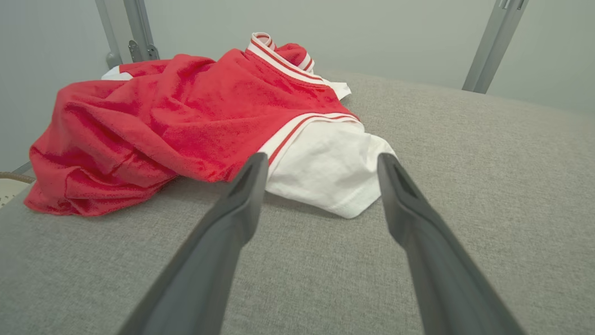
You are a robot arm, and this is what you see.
- point (79, 264) depth value: 7.6 inches
- direct distance point (522, 81)–point (26, 61): 47.9 inches
- point (365, 152) observed depth: 8.4 inches
- range to point (26, 61): 24.6 inches
- more remote of point (522, 81) and point (158, 218): point (522, 81)
